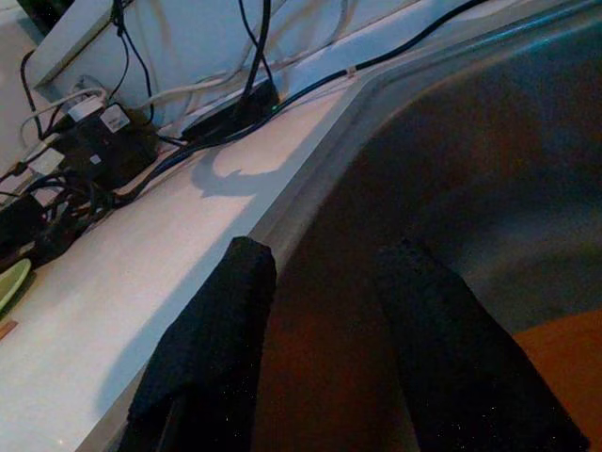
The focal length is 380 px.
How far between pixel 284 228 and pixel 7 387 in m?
0.195

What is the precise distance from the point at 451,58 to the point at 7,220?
19.47 inches

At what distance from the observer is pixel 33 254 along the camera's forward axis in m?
0.440

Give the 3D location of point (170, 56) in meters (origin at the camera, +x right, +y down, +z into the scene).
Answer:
(-0.181, -0.228, 0.517)

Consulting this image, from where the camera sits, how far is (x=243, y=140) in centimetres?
42.5

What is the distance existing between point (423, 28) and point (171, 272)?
0.324m

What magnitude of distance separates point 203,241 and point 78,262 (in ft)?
0.662

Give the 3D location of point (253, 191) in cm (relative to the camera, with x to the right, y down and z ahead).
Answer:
(-3.6, -2.2, 28.4)

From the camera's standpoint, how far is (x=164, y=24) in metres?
0.488

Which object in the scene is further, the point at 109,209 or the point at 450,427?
the point at 109,209

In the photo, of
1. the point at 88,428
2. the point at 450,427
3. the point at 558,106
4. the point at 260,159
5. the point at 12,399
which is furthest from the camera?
the point at 260,159

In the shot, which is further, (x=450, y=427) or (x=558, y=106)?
(x=558, y=106)

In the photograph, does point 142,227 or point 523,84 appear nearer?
point 523,84

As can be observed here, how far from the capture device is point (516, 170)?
0.965 ft

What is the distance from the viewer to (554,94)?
0.847 feet

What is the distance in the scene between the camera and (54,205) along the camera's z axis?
1.672 feet

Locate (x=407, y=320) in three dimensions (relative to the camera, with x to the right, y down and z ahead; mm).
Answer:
(22, 21, 78)

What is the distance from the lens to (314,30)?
1.386 ft

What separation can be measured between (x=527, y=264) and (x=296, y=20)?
34.7 centimetres

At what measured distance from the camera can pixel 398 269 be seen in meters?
0.087

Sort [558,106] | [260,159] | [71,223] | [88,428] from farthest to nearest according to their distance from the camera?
[71,223], [260,159], [558,106], [88,428]

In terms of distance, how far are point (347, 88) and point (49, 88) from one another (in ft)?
2.028

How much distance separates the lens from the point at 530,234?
0.311 m
